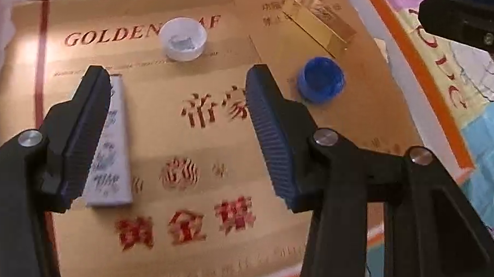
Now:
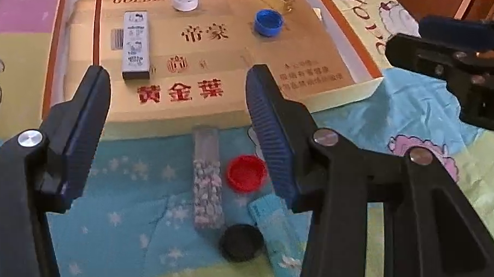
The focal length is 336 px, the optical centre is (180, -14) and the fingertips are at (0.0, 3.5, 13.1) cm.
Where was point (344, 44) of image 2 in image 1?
[421, 107]
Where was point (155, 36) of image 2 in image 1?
[138, 118]
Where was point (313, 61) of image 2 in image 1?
[381, 140]
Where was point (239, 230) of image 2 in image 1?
out of view
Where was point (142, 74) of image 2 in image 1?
[119, 205]
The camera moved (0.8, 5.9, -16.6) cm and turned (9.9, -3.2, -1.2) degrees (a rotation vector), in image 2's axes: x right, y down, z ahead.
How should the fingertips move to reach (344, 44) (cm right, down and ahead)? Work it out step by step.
In image 1: (421, 107)
Lens distortion: too large to triangulate
Depth ≈ 32.5 cm
Right of the camera ≈ 17.5 cm
Down from the camera ≈ 6.3 cm
From the fingertips = (right, down, depth) − fingertips = (17.5, 6.3, 32.5) − (0.0, 3.5, 13.1) = (17.5, 2.8, 19.4) cm
Between the fingers? no
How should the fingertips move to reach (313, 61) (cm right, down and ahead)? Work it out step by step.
In image 1: (381, 140)
Lens distortion: too large to triangulate
Depth ≈ 31.9 cm
Right of the camera ≈ 13.6 cm
Down from the camera ≈ 7.7 cm
From the fingertips = (right, down, depth) − fingertips = (13.6, 7.7, 31.9) − (0.0, 3.5, 13.1) = (13.6, 4.2, 18.8) cm
Between the fingers? no
